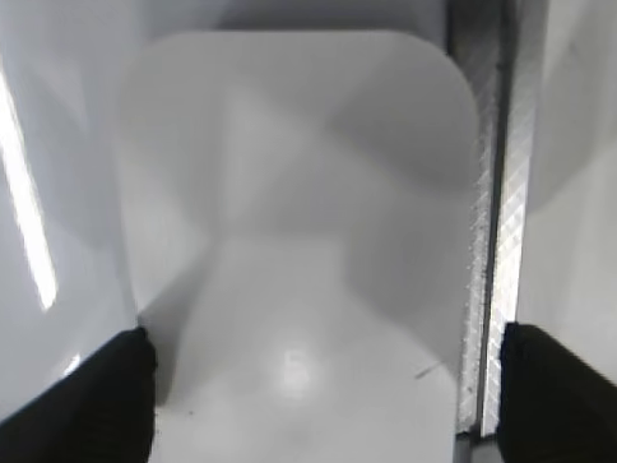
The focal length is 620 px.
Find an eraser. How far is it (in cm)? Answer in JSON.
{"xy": [300, 296], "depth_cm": 11.2}
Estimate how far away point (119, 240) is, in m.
0.150
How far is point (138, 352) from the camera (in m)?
0.110
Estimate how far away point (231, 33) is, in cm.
10.1
